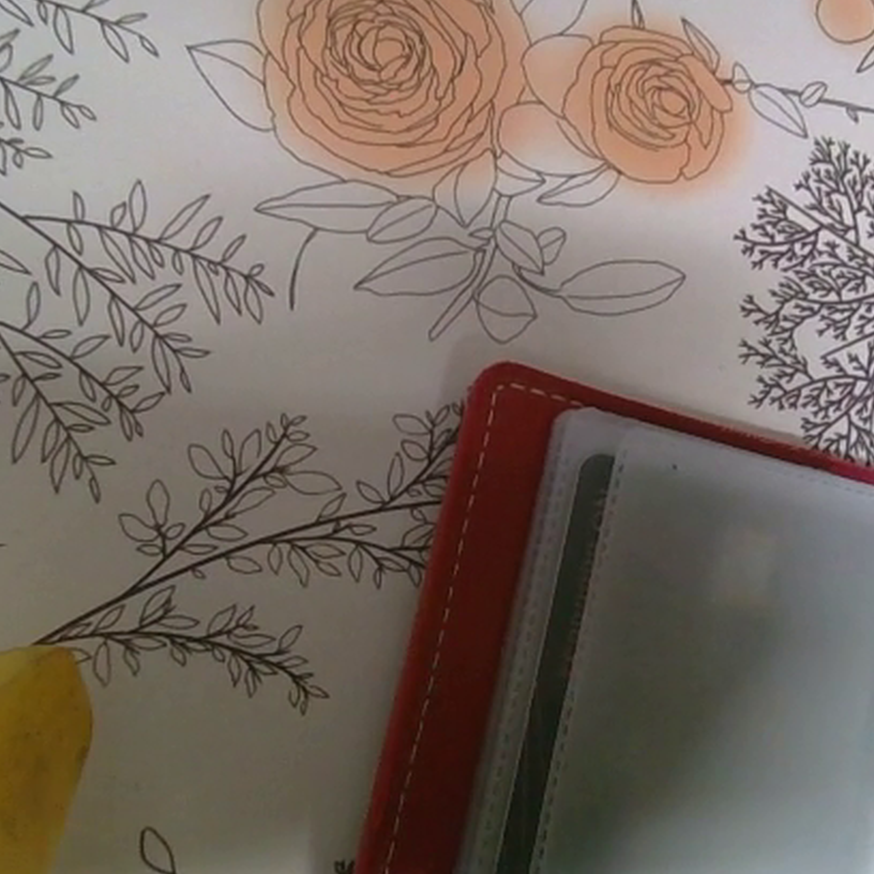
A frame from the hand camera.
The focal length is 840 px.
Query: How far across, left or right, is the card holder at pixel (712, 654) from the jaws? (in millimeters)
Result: 32 mm right
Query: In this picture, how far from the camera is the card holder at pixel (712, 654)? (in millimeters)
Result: Approx. 123 mm
